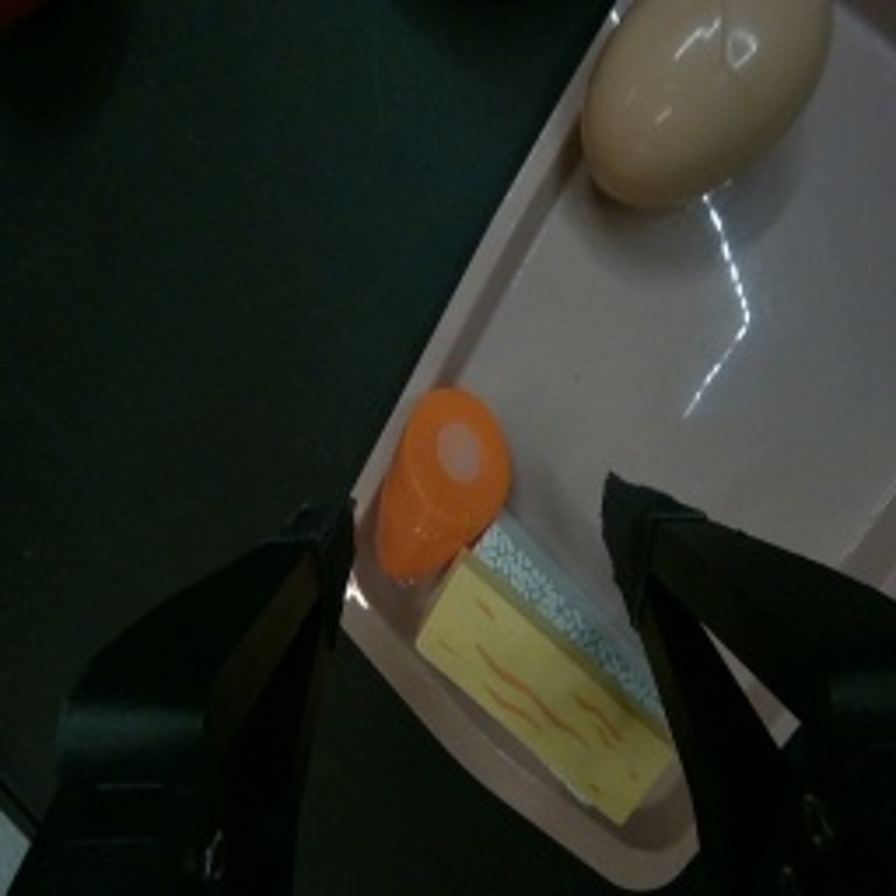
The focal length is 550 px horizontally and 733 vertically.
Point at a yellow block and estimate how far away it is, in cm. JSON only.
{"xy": [551, 691], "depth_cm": 16.6}
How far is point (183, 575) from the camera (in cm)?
22.6
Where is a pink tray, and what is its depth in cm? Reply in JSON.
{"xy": [754, 386], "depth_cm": 18.9}
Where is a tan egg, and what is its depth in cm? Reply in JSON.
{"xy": [705, 89], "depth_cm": 14.2}
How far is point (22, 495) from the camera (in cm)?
23.3
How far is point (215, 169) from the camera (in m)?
0.21
